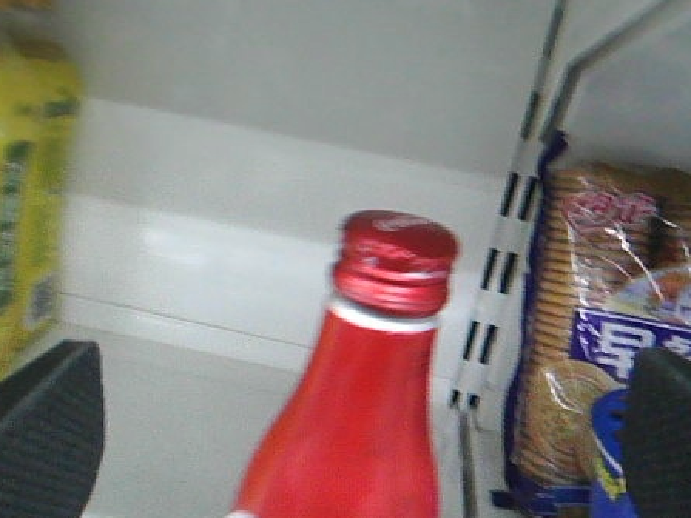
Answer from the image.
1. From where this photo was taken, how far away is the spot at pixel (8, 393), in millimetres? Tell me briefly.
The camera sees the spot at pixel (8, 393) at a depth of 98 millimetres.
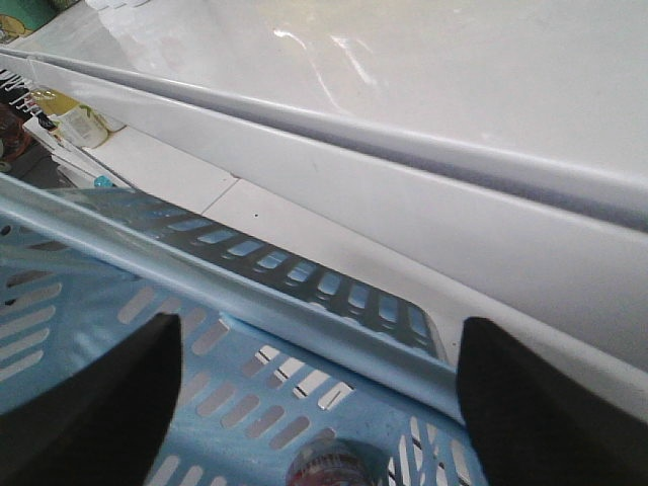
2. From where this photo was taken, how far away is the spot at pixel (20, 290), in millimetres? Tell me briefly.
The camera sees the spot at pixel (20, 290) at a depth of 336 millimetres.
